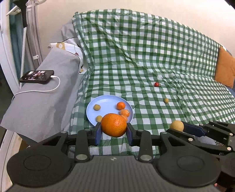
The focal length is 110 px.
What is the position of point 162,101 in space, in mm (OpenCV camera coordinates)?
(260, 18, 556)

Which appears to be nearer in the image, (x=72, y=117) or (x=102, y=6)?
(x=72, y=117)

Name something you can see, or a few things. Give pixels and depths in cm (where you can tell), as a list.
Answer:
- red fruit (157, 84): 63.4 cm
- blue plate (106, 102): 51.0 cm
- phone (37, 75): 35.0 cm
- green checked cloth (147, 59): 77.2 cm
- small yellow fruit (166, 100): 54.6 cm
- orange cushion (225, 70)

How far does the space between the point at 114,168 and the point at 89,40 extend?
76.0cm

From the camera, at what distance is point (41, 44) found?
2.638 ft

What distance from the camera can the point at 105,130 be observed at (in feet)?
0.425

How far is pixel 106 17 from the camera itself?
601 mm

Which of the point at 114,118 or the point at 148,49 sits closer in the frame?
the point at 114,118

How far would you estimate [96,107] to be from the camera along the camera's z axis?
1.521 ft

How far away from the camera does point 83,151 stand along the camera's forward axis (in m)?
0.065

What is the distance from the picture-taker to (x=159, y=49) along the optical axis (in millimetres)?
733

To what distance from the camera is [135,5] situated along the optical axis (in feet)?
2.077

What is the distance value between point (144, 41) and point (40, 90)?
0.725 meters

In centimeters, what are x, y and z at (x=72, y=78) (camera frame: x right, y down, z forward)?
(-21.7, -10.5, 53.7)

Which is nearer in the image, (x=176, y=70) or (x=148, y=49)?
(x=148, y=49)

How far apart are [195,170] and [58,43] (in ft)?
2.586

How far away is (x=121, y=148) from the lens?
360 mm

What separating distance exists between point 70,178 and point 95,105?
1.414 feet
